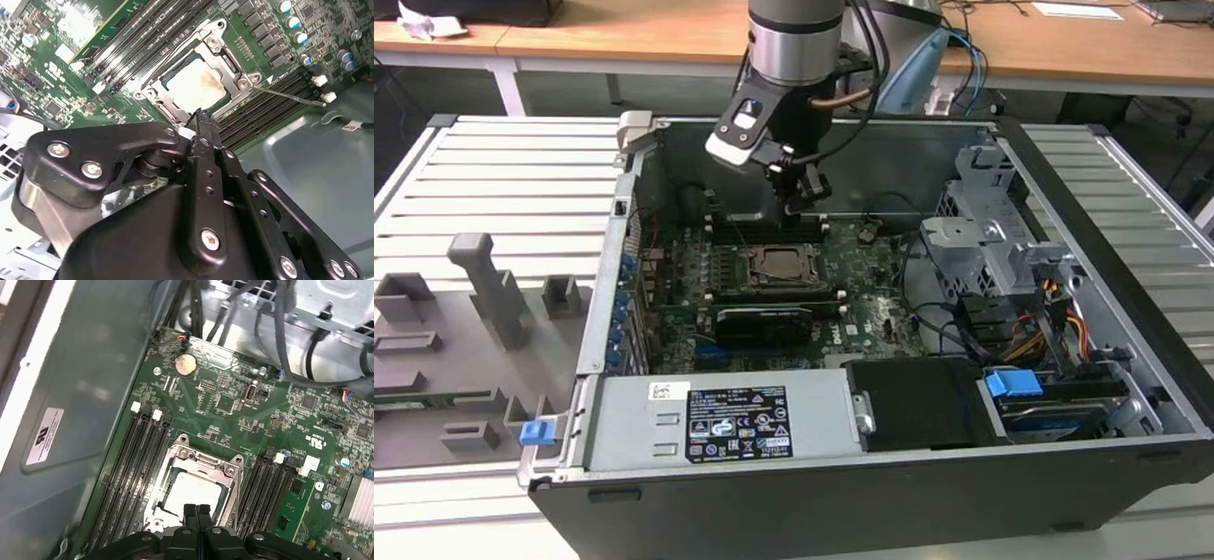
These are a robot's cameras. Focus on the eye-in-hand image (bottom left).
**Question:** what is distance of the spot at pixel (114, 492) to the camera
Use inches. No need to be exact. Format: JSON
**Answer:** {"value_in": 9}

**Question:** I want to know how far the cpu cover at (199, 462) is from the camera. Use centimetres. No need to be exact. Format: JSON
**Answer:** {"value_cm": 22}

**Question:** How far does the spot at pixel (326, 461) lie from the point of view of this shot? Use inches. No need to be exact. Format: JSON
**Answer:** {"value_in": 9}

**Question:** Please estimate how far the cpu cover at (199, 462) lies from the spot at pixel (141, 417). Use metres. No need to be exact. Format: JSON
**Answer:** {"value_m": 0.07}

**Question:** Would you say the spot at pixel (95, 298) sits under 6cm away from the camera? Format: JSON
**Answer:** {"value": false}

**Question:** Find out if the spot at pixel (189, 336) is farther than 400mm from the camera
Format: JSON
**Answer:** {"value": false}

